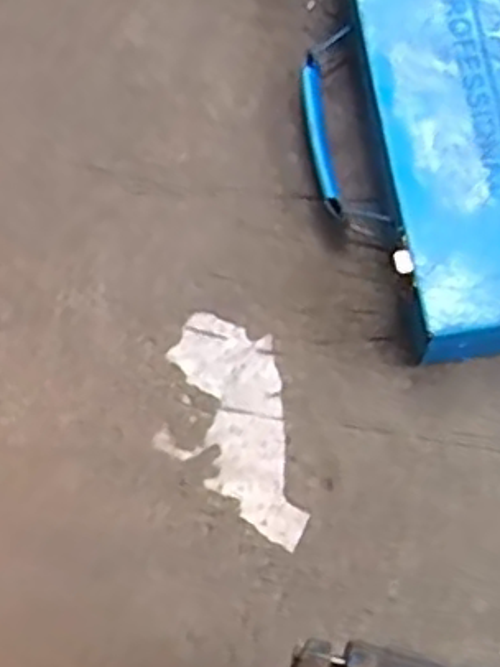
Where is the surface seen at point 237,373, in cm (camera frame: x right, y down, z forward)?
(-0.7, 2.4, 54.3)

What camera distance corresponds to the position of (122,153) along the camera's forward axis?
0.595m

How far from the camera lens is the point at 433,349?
1.662ft

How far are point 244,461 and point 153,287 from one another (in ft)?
0.407

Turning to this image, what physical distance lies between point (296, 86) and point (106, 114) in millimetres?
121

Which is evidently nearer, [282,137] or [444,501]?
[444,501]

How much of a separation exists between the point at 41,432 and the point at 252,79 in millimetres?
260

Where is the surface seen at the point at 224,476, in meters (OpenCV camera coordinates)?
(-0.015, 0.082, 0.520)

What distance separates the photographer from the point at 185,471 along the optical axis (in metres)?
0.522

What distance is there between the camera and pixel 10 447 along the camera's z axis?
1.743 feet

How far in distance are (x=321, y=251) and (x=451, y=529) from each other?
0.187 meters

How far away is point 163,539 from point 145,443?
0.058m

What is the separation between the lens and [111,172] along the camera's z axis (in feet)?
1.947

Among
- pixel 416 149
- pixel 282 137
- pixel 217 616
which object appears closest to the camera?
pixel 217 616

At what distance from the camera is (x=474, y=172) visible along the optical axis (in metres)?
0.530

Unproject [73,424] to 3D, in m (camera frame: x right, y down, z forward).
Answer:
(-0.103, 0.053, 0.536)

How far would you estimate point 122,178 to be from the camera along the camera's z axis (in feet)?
1.937

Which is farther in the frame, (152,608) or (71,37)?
(71,37)

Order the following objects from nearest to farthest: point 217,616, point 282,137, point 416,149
point 217,616
point 416,149
point 282,137

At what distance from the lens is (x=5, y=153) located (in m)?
0.605

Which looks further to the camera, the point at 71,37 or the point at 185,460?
the point at 71,37

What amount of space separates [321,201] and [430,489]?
188mm

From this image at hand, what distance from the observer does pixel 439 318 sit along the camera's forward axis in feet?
1.632
